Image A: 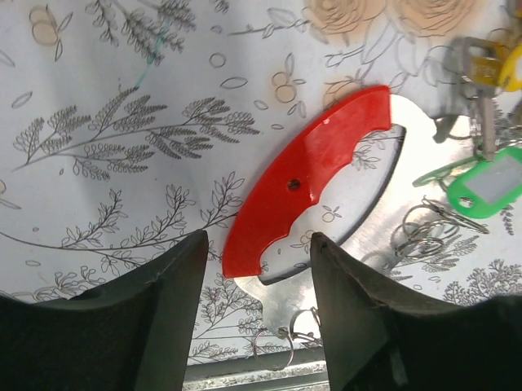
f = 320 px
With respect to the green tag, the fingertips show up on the left side of the frame.
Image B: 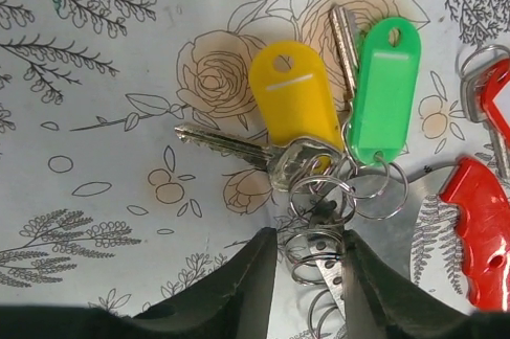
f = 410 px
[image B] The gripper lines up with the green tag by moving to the right.
